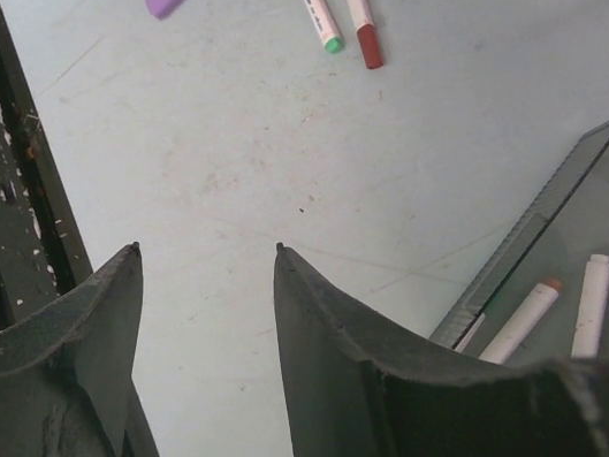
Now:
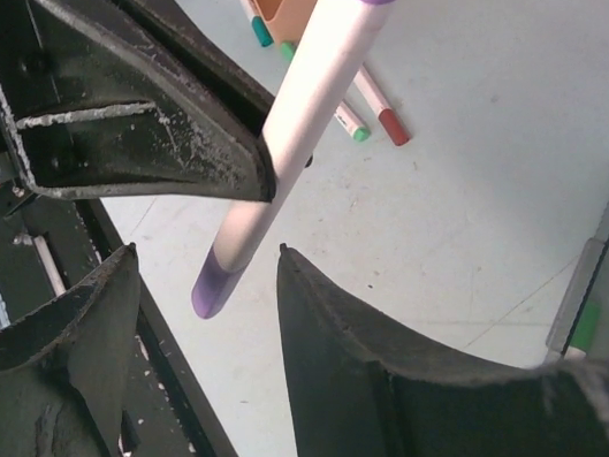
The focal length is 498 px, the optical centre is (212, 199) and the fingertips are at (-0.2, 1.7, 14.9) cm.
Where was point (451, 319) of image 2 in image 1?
[374, 261]
